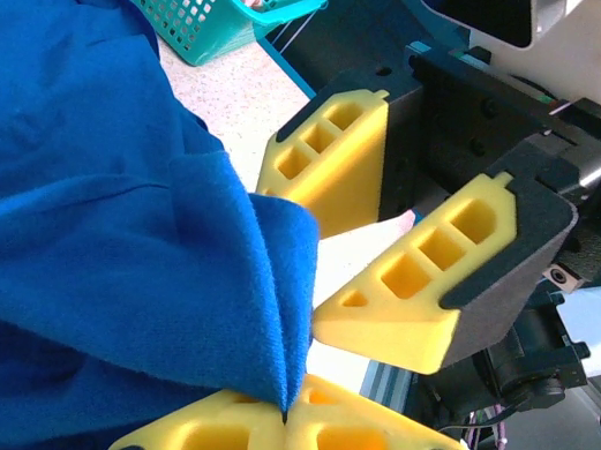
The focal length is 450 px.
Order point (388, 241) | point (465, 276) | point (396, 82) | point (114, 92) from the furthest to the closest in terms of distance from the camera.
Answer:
point (388, 241) > point (114, 92) > point (396, 82) > point (465, 276)

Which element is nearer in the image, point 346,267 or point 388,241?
point 346,267

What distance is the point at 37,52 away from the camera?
34.8 centimetres

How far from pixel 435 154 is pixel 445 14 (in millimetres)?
50

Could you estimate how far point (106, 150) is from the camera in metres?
0.34

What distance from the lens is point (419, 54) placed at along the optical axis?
0.514 feet

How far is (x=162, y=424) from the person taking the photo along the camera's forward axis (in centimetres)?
6.8

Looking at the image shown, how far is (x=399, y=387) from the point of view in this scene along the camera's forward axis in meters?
0.44

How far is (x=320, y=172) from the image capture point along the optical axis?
0.15 metres

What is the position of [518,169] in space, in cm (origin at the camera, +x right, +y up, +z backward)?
(5.7, 1.5, -12.0)

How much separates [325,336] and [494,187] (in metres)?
0.06

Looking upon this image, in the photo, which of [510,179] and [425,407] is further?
[425,407]

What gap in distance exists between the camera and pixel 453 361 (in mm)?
131

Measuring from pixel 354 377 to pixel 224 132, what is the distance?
279 mm

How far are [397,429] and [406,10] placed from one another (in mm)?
640

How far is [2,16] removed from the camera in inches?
13.73

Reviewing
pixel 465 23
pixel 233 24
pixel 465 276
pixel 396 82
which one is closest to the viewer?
pixel 465 276

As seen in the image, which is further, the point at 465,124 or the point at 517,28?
the point at 465,124

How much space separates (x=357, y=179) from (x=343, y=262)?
33.6 centimetres

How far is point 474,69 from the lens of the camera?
14.9 cm

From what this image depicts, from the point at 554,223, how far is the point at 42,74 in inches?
14.36

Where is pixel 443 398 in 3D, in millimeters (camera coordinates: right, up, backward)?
(142, -173, -448)

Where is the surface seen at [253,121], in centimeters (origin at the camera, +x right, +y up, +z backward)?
(-5.5, 12.0, -52.3)
